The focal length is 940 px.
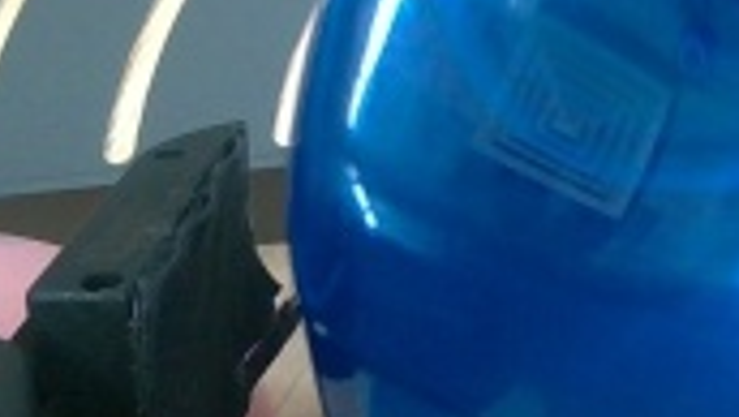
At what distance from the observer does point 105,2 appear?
24.4 centimetres

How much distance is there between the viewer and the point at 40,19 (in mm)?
243

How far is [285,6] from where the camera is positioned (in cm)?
24.0

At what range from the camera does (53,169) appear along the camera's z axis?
22.6 cm

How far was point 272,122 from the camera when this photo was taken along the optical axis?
228 millimetres

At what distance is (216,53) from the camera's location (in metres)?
0.236

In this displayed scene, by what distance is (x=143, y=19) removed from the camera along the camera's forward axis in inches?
9.48

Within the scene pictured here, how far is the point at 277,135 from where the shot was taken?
22.6 cm
